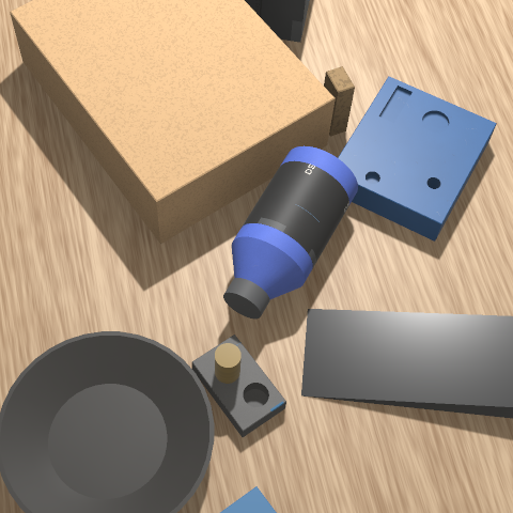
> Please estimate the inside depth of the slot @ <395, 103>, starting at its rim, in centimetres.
0.4 cm
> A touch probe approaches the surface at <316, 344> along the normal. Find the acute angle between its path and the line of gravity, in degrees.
8°
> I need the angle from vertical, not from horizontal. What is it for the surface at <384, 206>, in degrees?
0°
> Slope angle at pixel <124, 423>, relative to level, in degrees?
0°
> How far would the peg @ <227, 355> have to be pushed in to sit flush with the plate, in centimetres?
2.9 cm
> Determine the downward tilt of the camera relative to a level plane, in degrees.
62°
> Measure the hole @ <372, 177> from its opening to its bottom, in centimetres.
0.6 cm
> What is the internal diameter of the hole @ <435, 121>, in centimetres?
2.1 cm
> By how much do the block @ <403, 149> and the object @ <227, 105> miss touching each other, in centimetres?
1.8 cm
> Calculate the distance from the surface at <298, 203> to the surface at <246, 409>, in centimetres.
14.8 cm
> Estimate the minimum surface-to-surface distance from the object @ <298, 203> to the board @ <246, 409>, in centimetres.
1.5 cm
